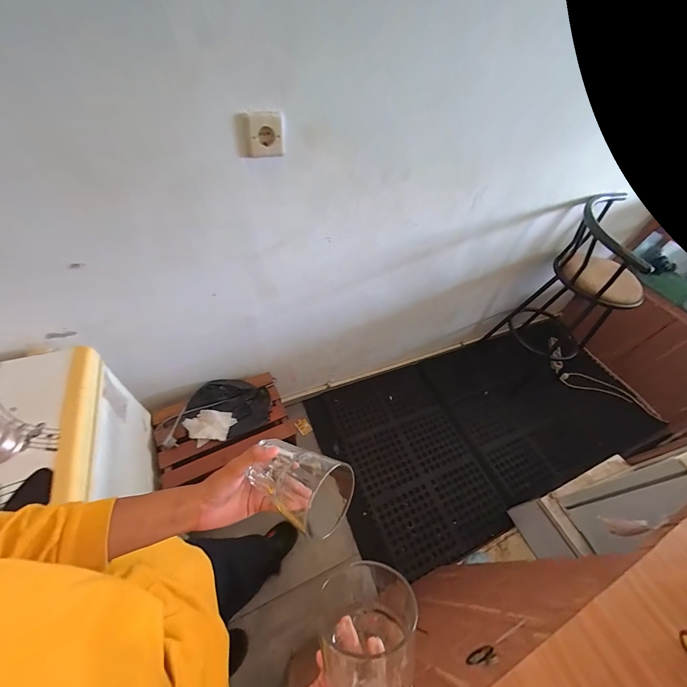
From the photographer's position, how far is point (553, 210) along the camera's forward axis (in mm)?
1196

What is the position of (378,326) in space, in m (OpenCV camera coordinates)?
(0.165, -0.079, 1.389)

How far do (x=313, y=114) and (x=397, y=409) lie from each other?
1.410 meters

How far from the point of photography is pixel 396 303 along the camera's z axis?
4.268 feet

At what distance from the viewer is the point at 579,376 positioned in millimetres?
1912

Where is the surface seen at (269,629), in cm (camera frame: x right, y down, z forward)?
(-26.7, 103.1, 107.4)

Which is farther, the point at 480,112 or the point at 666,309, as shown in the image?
the point at 666,309

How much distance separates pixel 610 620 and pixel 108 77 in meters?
1.034

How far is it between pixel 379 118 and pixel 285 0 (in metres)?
0.408

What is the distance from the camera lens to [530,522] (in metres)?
1.278

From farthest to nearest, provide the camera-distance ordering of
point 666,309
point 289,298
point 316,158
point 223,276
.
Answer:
point 666,309 > point 289,298 > point 223,276 > point 316,158

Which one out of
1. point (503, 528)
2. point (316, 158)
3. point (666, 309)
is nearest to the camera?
point (316, 158)

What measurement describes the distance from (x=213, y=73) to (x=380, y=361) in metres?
1.407

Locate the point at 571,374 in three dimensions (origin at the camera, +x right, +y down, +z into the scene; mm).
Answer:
(1455, 196, 1906)

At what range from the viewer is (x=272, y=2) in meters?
0.289

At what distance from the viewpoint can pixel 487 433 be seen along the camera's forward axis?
5.417 ft

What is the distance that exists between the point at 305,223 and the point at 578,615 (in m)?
0.946

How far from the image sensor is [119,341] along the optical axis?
92.1cm

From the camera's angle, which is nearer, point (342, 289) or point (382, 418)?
point (342, 289)

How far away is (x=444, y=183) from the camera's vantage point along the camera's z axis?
0.902m

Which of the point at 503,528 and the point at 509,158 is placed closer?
the point at 509,158

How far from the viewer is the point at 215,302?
3.135 ft

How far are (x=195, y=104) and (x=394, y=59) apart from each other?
38.1 centimetres
